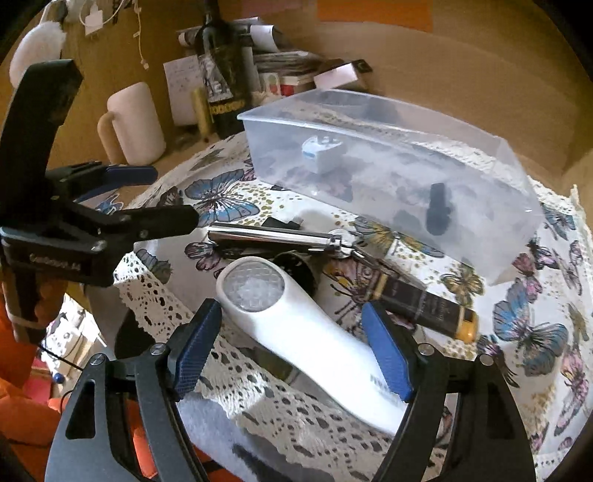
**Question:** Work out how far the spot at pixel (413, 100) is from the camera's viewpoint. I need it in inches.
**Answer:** 11.9 in

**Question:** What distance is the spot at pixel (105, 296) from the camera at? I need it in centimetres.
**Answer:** 15.0 cm

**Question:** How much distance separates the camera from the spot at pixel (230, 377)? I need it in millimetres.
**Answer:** 110 mm

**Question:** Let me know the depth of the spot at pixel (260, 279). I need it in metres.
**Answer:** 0.117 m

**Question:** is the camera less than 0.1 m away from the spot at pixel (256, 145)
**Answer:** No

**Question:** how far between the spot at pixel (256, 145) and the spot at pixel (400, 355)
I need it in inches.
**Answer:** 8.0 in

